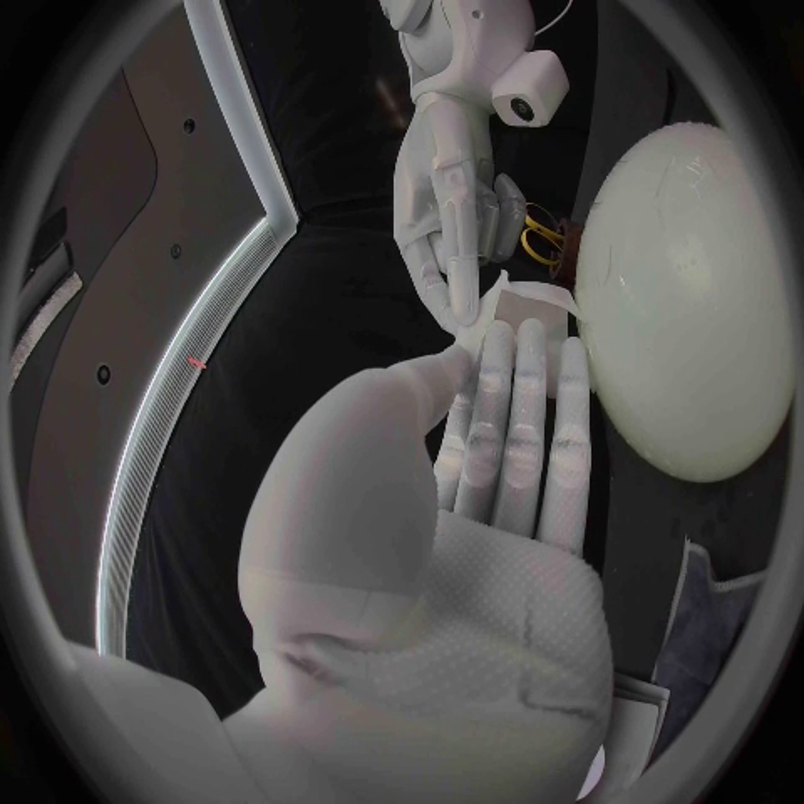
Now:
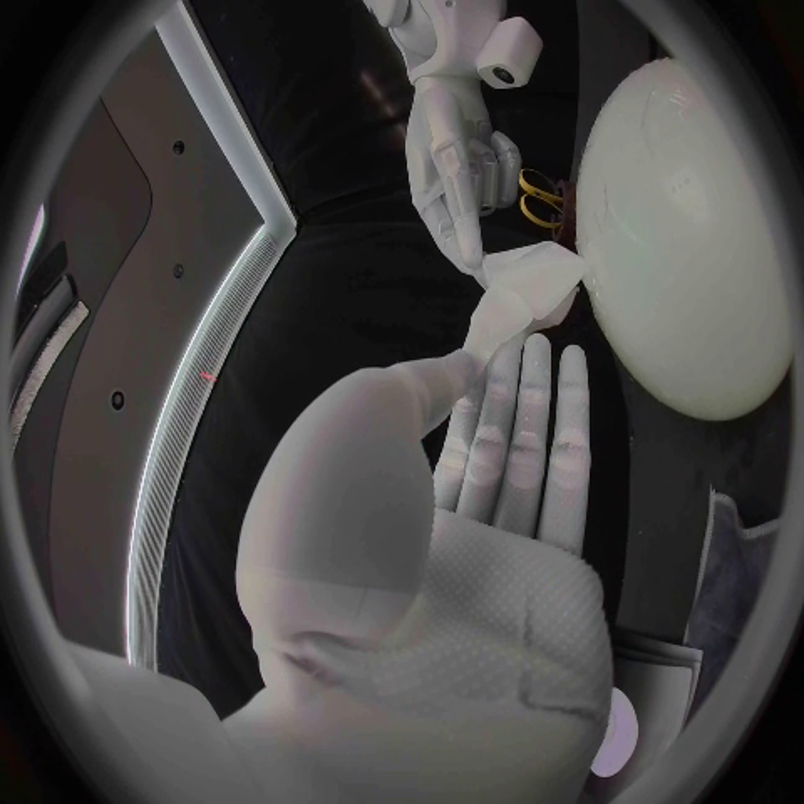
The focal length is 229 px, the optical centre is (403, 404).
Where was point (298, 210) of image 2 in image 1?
[302, 207]
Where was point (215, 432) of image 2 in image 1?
[198, 421]
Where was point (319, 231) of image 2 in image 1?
[319, 232]
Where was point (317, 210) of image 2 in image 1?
[320, 210]
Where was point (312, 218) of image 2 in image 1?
[314, 217]
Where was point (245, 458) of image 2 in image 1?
[227, 451]
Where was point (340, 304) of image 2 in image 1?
[334, 308]
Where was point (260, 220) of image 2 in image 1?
[262, 211]
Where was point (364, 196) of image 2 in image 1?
[367, 203]
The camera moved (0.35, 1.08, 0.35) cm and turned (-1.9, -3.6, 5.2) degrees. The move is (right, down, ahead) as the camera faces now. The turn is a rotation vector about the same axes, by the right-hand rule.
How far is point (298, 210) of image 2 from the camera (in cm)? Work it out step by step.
In image 1: (302, 207)
Lens distortion: too large to triangulate
Estimated depth ~ 126.3 cm
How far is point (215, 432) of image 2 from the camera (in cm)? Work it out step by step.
In image 1: (198, 421)
Lens distortion: too large to triangulate
Estimated depth ~ 94.2 cm
